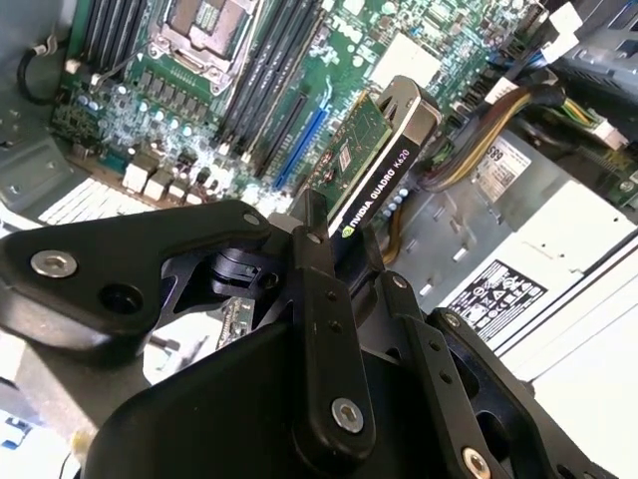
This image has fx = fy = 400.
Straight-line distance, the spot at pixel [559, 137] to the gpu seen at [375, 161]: 22.7 cm.
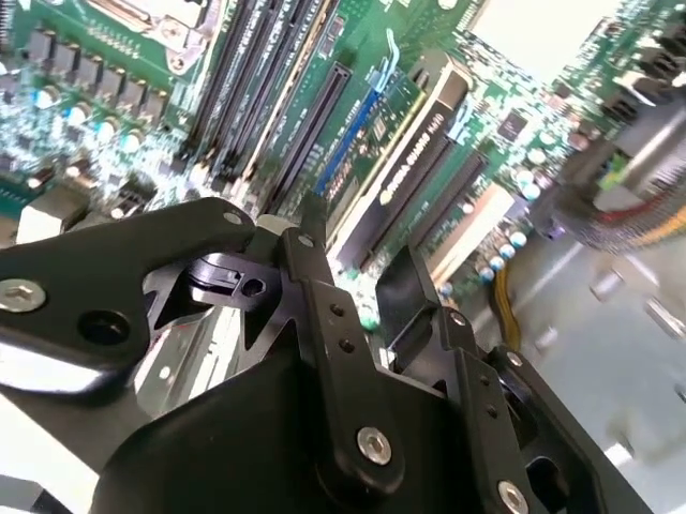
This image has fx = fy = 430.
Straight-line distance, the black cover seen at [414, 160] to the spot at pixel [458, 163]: 7.9 cm.
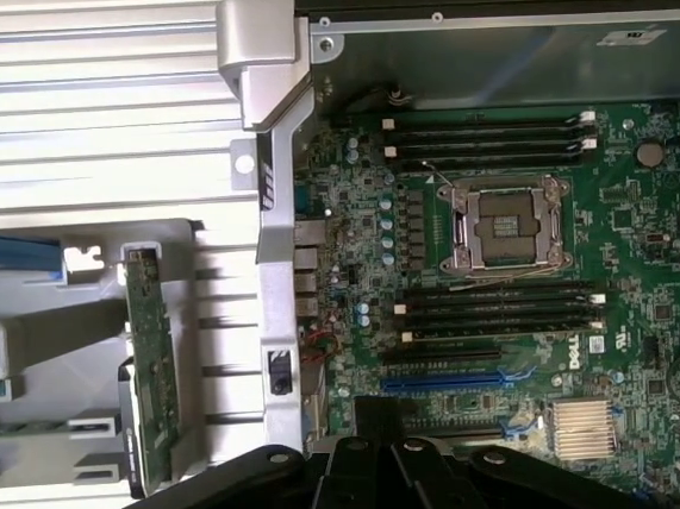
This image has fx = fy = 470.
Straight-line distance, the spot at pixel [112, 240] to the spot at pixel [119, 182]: 4.7 cm.
